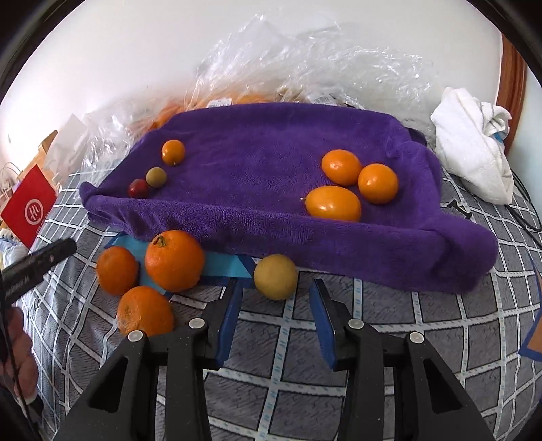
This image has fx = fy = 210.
Input: Work out how far the yellowish fruit at [275, 273] is from the camera's viewpoint. Reply in plain English.
Output: Looks like 11cm.
Input: Along the viewing direction, how far away is the oval orange fruit at [377, 183]? Reply in plain English.
Output: Maybe 14cm.
